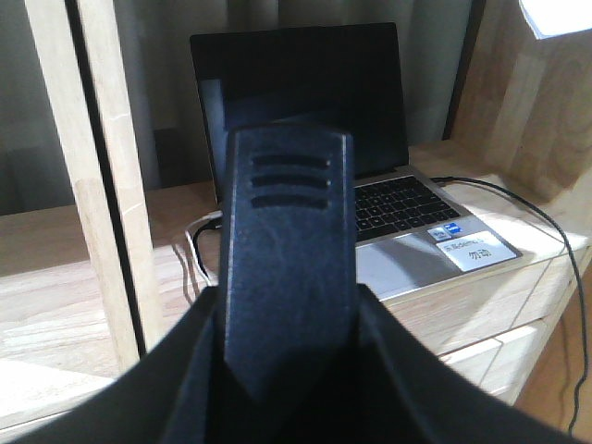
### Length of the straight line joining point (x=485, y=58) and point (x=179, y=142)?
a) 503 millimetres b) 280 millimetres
a

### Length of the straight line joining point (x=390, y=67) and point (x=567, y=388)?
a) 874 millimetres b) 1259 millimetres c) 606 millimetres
c

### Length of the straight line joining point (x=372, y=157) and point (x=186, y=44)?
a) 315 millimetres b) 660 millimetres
a

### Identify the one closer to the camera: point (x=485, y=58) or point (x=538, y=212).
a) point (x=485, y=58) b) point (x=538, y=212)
b

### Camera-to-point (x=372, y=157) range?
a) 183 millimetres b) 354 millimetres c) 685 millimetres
c

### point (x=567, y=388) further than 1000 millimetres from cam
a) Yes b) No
b

